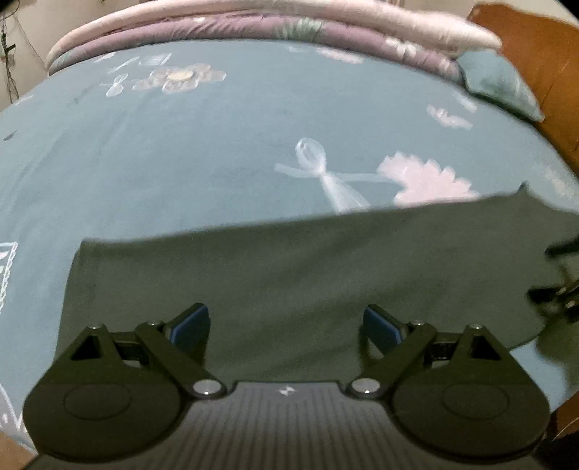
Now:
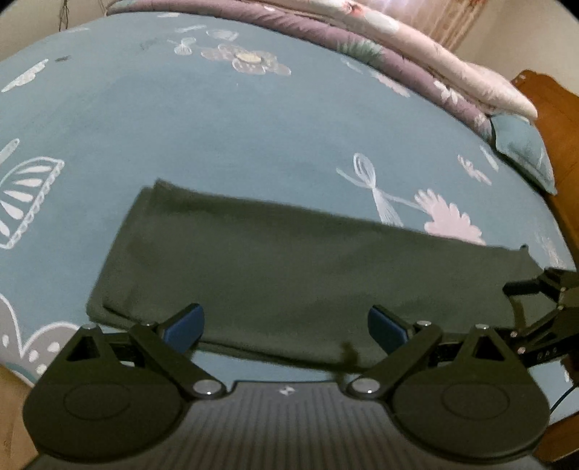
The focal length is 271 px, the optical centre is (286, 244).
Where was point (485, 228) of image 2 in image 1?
[475, 176]
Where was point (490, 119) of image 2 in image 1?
[456, 61]
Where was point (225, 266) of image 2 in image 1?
[156, 312]
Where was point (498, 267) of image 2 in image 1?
[498, 218]
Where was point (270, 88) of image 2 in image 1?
[202, 99]
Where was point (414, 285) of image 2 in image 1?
[390, 275]
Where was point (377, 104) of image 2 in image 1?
[326, 79]
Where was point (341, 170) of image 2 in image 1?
[281, 163]
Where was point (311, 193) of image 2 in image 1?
[247, 200]
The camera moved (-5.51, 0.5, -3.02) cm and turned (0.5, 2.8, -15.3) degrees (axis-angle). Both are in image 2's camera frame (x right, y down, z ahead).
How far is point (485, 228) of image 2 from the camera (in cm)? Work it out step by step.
Match in image 1: (475, 176)
Lens distortion: too large to triangulate
Depth ≈ 35.4 cm
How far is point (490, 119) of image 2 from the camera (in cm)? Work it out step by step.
Match in image 1: (456, 61)
Lens distortion: too large to triangulate
Depth ≈ 78.0 cm
